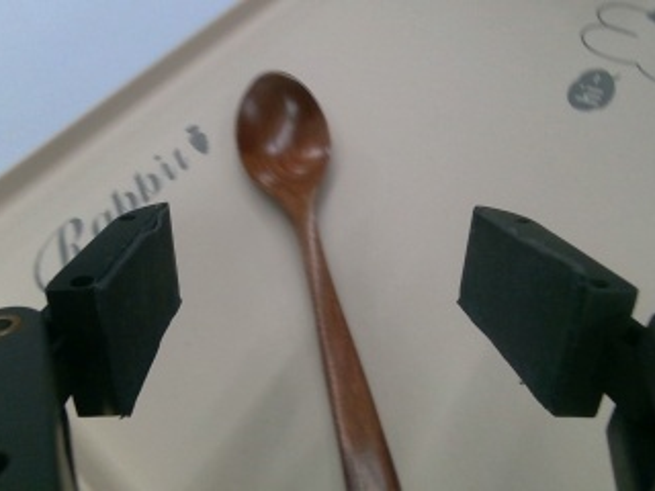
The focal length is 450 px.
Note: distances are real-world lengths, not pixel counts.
The point at column 527, row 342 and the point at column 340, row 121 sit about fifteen centimetres from each other.
The real-world distance between the spoon @ column 314, row 246 and the point at column 561, row 201 is approximately eleven centimetres.
The distance from the camera to the spoon @ column 314, row 246 comes out to eighteen centimetres.
Seen from the camera, the point at column 592, row 316 lies at a depth of eight centimetres.
